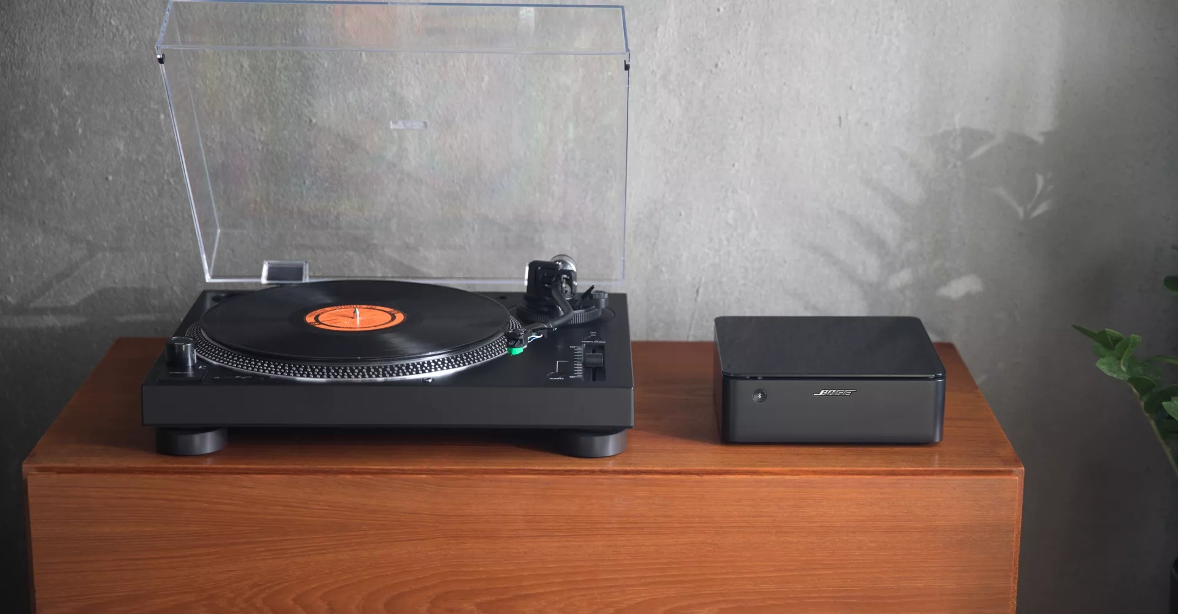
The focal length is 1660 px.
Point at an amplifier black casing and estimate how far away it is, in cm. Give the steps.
Pixel: (835, 365)
Edges: (715, 376), (943, 385)
Span in the image = √((943 − 715)² + (385 − 376)²) = 228 px
Actual span ≈ 21.9 cm
Distance from the camera = focal length × actual span / span in the image = 1660 × 21.9 / 228 = 159.4 cm
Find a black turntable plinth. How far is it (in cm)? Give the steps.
Pixel: (390, 366)
Edges: (153, 366), (631, 366)
Span in the image = 631 − 153 = 478 px
Actual span ≈ 44.4 cm
Distance from the camera = focal length × actual span / span in the image = 1660 × 44.4 / 478 = 154.2 cm
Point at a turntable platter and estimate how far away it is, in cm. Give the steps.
Pixel: (353, 330)
Edges: (189, 333), (516, 325)
Span in the image = √((516 − 189)² + (333 − 325)²) = 327 px
Actual span ≈ 31.7 cm
Distance from the camera = focal length × actual span / span in the image = 1660 × 31.7 / 327 = 160.9 cm
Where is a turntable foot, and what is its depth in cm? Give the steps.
Pixel: (590, 443)
Edges: (556, 443), (624, 442)
Span in the image = √((624 − 556)² + (443 − 442)²) = 68 px
Actual span ≈ 6.4 cm
Distance from the camera = focal length × actual span / span in the image = 1660 × 6.4 / 68 = 156.2 cm
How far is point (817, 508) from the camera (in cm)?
155.9
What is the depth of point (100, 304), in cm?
195.7
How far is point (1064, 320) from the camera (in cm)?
198.3
